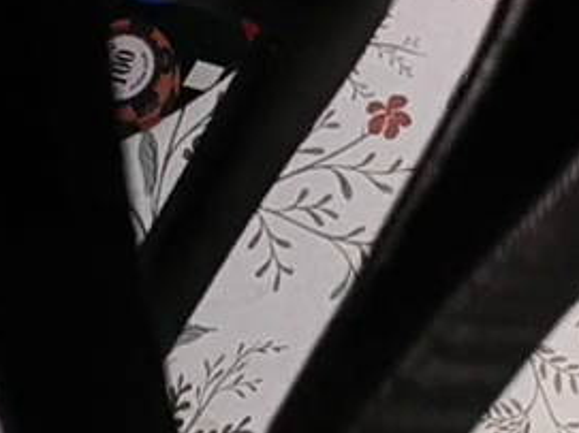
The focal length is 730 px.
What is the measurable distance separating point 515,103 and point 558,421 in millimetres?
247

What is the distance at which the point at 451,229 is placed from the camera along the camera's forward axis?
0.047 metres

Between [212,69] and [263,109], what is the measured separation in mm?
193

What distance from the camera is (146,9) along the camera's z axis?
288mm

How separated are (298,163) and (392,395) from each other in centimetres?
23.5

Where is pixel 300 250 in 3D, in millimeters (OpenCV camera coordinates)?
(4, 13, 275)

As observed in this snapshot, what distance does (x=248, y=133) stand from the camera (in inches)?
3.83

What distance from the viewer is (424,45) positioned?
0.931 feet

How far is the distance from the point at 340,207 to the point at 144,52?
9.6 cm

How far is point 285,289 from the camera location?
27.3 cm

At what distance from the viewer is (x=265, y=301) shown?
10.73 inches

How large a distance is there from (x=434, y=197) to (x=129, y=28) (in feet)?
0.799

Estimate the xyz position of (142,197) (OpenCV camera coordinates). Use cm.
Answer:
(-5.7, -0.8, 28.0)

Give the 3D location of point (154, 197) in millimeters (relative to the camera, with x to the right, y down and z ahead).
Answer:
(-52, -8, 280)

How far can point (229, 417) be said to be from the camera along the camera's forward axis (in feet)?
0.876

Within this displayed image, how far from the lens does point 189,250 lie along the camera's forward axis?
9.7 centimetres

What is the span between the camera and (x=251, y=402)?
0.877 ft

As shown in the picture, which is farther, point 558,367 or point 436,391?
point 558,367

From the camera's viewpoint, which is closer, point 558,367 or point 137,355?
point 137,355

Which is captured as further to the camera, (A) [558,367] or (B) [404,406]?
(A) [558,367]
